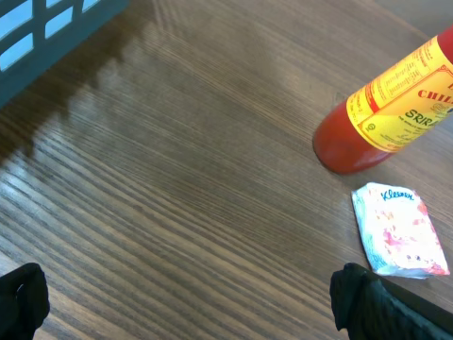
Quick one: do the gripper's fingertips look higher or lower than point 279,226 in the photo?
lower
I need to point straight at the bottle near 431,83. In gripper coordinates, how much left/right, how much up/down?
15.5cm right, then 3.6cm up
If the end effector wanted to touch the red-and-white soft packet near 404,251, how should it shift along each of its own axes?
16.1cm right, then 8.6cm down, then 11.1cm forward
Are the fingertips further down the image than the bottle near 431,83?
yes
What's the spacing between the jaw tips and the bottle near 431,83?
20.6cm
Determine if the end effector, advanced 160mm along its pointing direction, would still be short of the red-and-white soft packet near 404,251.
no
